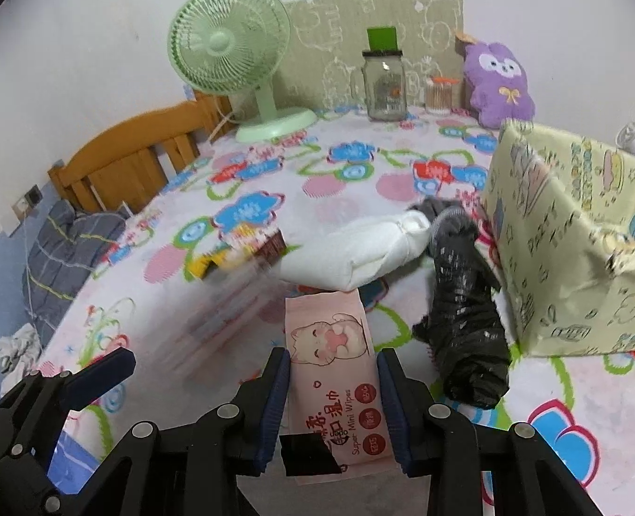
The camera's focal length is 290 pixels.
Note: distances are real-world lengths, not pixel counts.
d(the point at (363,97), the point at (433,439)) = 67.0 cm
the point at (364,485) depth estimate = 11.0 cm
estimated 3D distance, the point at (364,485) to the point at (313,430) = 5.4 cm
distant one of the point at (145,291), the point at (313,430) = the point at (145,291)
